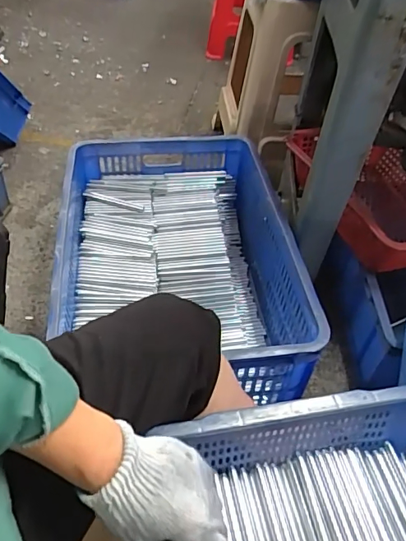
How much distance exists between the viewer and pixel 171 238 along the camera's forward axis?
3.328 ft

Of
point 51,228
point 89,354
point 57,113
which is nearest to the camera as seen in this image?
point 89,354

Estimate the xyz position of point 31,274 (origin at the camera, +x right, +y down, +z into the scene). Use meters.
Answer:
(-0.407, 0.008, 1.102)

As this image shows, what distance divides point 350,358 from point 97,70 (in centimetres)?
164.3

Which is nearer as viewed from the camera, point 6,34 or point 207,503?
point 207,503

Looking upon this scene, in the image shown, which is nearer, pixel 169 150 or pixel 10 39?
pixel 169 150

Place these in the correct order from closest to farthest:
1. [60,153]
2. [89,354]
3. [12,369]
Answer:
[12,369]
[89,354]
[60,153]

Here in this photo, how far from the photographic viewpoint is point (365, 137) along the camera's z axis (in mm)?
747

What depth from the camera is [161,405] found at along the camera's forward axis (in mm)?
460

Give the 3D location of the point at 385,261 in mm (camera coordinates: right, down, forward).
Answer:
(352, -19, 911)

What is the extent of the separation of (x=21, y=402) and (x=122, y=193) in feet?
2.73

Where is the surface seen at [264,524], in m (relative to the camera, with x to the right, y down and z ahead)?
(0.062, 0.260, 0.484)

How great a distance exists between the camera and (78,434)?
1.106 ft

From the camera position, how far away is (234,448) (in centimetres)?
50.8

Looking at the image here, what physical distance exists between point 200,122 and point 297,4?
2.314ft

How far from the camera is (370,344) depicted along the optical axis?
881mm

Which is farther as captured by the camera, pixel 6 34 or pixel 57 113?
pixel 6 34

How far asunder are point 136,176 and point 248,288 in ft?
1.25

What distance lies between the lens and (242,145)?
112.2 centimetres

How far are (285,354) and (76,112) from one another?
1357mm

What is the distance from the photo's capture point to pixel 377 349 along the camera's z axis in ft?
2.81

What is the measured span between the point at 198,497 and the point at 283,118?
1.58 meters

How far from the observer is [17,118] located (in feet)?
4.85
